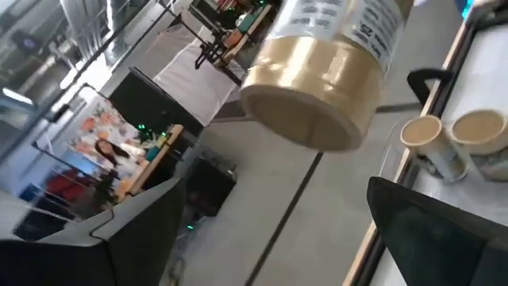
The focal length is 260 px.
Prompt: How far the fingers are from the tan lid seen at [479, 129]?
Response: About 35.7 cm

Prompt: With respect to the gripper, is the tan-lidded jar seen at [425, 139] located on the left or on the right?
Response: Right

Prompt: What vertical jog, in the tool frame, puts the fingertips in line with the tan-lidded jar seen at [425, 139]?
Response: Down 6.5 cm

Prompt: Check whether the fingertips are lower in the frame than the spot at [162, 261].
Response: No

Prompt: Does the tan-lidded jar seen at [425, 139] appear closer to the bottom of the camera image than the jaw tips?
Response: No

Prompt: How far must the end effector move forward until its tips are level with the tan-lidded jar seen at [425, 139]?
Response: About 26.1 cm

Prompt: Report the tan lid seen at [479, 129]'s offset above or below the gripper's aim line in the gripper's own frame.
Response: Down 3.8 cm

